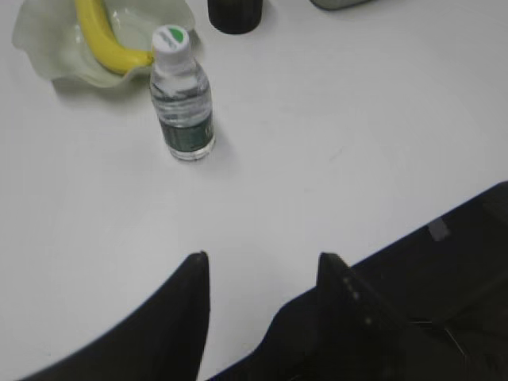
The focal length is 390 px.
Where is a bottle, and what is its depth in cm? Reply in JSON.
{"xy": [180, 91], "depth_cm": 34.6}
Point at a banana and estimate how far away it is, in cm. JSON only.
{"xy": [119, 59], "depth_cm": 48.2}
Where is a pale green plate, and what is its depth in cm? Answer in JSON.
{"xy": [46, 28], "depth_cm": 50.8}
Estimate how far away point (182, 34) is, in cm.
32.3
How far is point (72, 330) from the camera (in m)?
0.37
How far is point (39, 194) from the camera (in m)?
0.43
